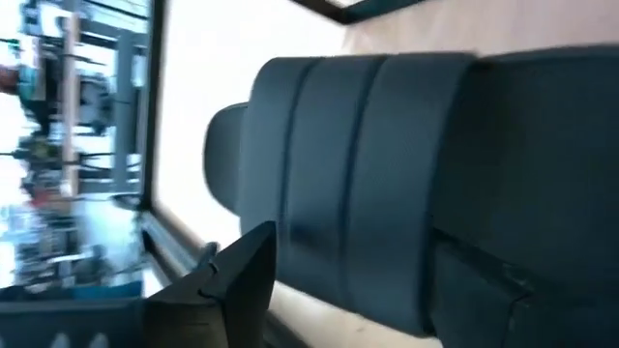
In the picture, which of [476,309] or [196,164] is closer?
[476,309]

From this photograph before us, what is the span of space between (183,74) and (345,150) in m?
0.329

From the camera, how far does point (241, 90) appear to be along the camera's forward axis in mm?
266

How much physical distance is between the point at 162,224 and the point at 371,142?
356 mm

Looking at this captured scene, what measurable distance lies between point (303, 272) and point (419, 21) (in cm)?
12.6

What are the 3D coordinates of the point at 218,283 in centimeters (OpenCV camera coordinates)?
(-1.9, 2.1, 6.3)

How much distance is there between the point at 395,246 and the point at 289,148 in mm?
49

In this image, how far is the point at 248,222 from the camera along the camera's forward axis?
12.6 cm

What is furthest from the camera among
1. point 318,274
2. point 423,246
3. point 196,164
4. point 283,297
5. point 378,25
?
point 196,164

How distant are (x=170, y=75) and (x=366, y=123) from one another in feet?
1.224

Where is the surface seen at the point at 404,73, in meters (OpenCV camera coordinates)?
(0.028, -0.031, 0.094)

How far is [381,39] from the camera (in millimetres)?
164

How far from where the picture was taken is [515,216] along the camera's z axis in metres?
0.099

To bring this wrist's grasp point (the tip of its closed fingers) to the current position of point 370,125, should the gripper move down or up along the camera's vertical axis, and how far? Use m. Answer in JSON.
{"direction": "up", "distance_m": 0.035}

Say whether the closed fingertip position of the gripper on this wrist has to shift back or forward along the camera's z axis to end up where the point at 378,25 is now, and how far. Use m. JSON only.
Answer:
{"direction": "forward", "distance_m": 0.056}

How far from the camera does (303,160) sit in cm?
10.9

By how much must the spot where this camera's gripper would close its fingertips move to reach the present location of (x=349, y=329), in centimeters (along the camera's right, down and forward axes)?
(1.1, 6.7, 6.7)

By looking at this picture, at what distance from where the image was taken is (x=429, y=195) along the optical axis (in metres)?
0.086

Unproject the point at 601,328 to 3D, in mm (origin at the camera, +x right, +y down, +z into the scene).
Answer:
(39, 20, 42)

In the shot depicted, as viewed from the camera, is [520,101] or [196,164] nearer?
[520,101]

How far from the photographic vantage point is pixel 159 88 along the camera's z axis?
42.3 cm

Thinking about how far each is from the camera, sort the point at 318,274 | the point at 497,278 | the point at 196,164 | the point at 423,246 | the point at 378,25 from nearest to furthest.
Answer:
the point at 497,278 < the point at 423,246 < the point at 318,274 < the point at 378,25 < the point at 196,164

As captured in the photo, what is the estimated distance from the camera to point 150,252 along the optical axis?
0.396 meters

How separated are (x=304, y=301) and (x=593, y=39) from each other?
7.54 inches

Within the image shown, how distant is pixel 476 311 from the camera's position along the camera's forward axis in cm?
6.8

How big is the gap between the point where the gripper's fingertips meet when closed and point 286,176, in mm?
28

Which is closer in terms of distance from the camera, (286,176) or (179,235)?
(286,176)
